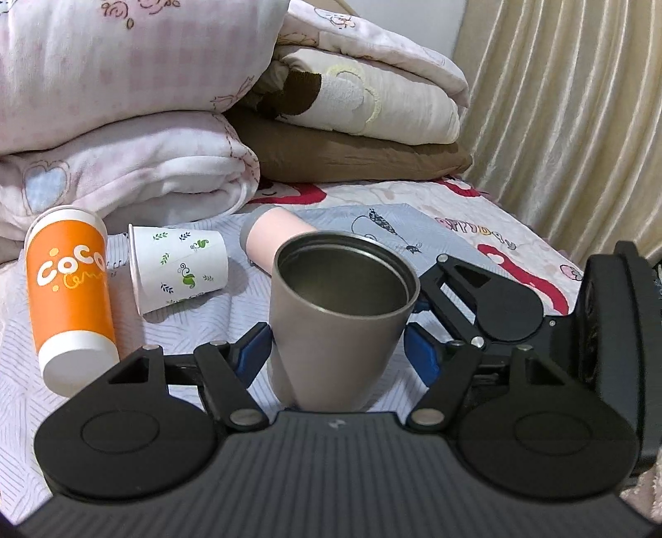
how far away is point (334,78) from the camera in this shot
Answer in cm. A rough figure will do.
45 cm, roughly.
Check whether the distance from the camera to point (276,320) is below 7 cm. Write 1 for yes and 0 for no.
0
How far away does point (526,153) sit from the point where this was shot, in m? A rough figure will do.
0.94 m.
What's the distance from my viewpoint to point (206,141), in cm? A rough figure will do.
Depth: 31 cm.
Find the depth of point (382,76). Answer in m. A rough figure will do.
About 0.52 m.
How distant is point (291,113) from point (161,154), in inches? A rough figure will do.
Approximately 10 in.
